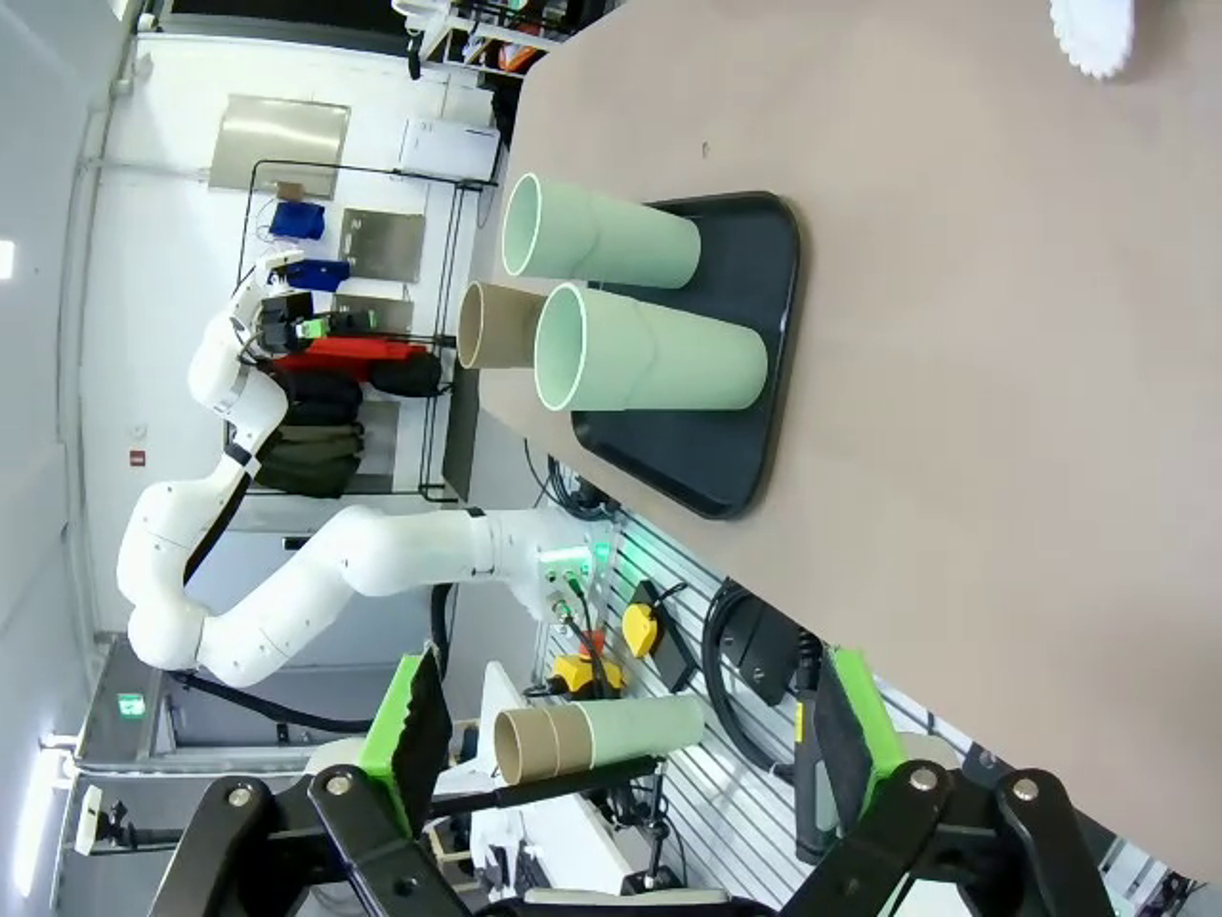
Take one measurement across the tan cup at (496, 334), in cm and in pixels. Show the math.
Actual span: about 7.7 cm
Edges: (490, 367), (506, 288)
Span in pixels = sqrt((506 - 490)^2 + (367 - 288)^2) = 81 px
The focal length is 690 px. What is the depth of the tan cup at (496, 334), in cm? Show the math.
Distance = focal length * actual span / span in pixels = 690 * 7.7 / 81 = 65.6 cm
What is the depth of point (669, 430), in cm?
63.2
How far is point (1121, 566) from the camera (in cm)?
27.1
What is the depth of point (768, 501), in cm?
51.1
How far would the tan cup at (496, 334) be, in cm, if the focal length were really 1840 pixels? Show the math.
Distance = focal length * actual span / span in pixels = 1840 * 7.7 / 81 = 174.9 cm
